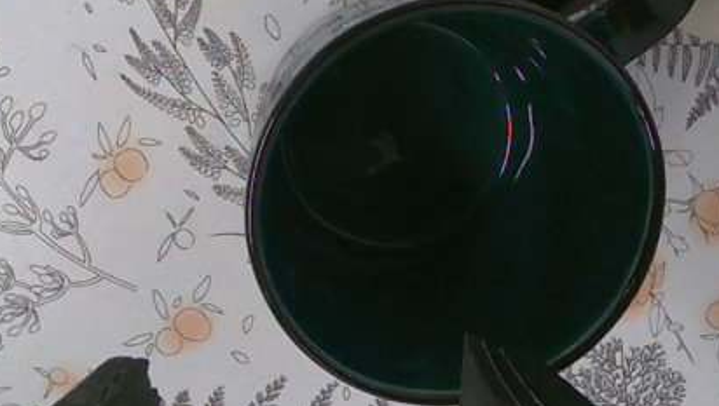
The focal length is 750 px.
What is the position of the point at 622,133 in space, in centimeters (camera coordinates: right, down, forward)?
(5.7, -1.5, 16.6)

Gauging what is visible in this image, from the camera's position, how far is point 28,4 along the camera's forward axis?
213 mm

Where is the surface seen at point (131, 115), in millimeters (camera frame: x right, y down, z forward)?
(-71, -27, 227)

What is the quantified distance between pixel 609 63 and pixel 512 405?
0.09m

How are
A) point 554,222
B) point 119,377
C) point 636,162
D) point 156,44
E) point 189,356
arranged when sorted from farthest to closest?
1. point 189,356
2. point 156,44
3. point 554,222
4. point 636,162
5. point 119,377

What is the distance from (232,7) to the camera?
0.724 feet

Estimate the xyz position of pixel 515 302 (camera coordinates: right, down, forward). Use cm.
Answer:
(3.9, 2.4, 19.4)

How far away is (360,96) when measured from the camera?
228mm

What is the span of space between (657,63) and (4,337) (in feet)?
0.75

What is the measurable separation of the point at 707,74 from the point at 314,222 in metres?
0.14

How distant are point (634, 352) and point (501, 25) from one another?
152mm

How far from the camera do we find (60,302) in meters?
0.24

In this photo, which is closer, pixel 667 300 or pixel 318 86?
pixel 318 86

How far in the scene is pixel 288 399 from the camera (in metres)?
0.26

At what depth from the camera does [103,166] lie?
0.23 meters

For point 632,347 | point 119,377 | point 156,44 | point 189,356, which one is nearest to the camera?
point 119,377

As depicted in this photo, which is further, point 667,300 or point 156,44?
point 667,300

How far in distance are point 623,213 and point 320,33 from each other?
10.3cm

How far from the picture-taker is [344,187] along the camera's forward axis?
0.773 ft

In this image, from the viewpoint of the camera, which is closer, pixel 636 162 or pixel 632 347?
pixel 636 162

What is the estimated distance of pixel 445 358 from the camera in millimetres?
182

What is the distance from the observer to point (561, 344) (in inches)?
6.81

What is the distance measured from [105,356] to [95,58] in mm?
99
